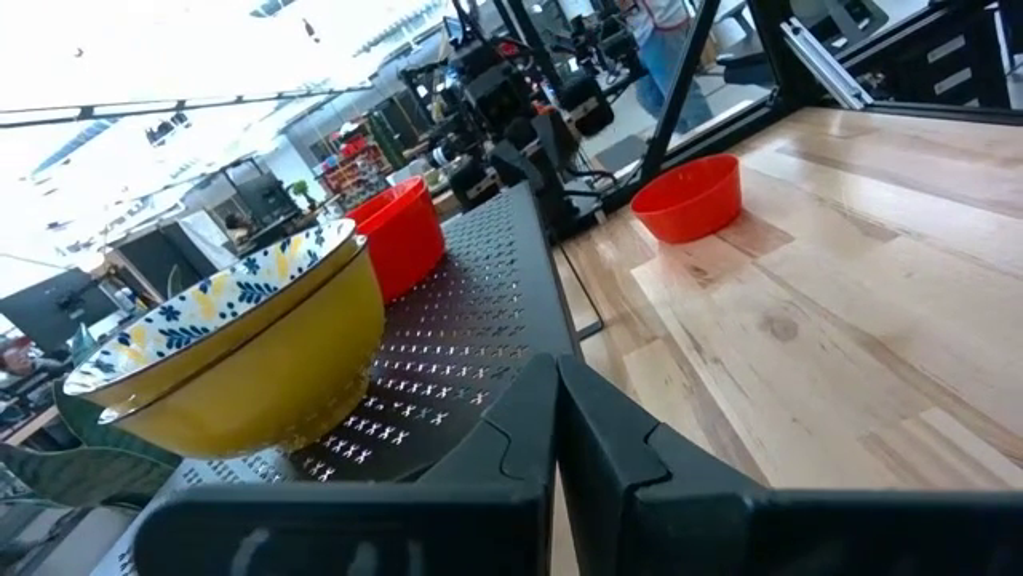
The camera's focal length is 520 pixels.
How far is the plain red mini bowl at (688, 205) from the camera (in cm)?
51.0
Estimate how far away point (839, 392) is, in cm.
29.3
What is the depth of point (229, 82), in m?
4.601
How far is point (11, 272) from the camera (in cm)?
380.6
